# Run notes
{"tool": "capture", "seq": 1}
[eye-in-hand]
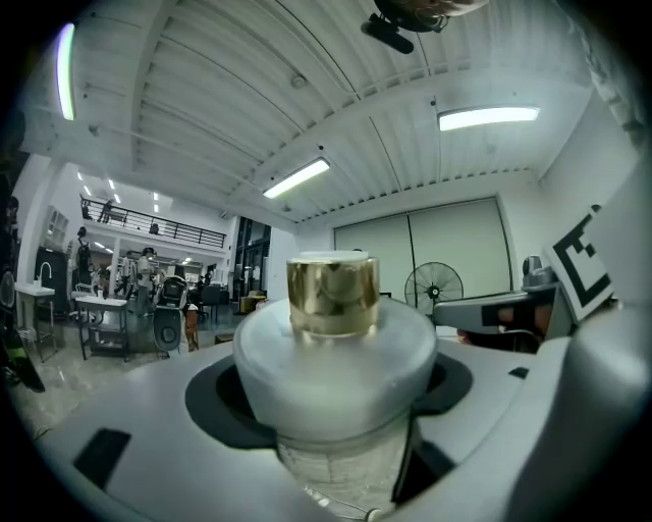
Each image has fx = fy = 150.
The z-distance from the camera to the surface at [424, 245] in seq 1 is 2.6 m.
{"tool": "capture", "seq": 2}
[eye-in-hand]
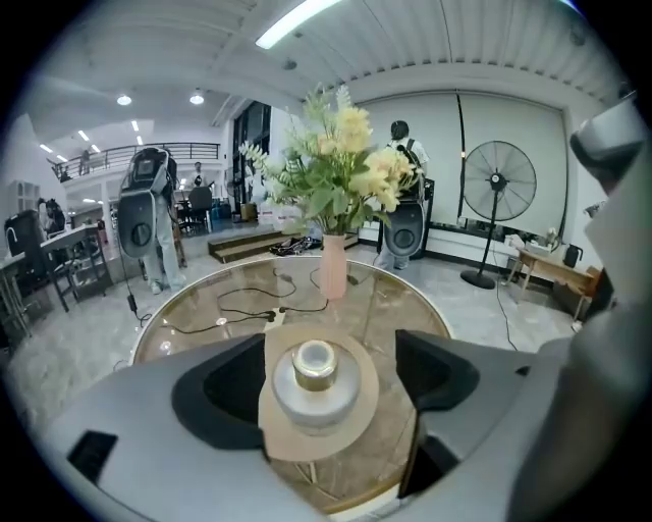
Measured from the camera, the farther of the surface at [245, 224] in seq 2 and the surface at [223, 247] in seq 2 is the surface at [245, 224] in seq 2.
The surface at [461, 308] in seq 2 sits 0.9 m from the camera.
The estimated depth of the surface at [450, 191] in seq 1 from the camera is 2.2 m.
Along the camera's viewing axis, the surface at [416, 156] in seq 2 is 1.0 m out.
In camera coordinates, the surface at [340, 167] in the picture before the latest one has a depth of 2.1 m.
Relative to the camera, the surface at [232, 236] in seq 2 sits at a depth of 2.1 m.
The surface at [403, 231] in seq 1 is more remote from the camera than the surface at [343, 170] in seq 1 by 0.6 m.
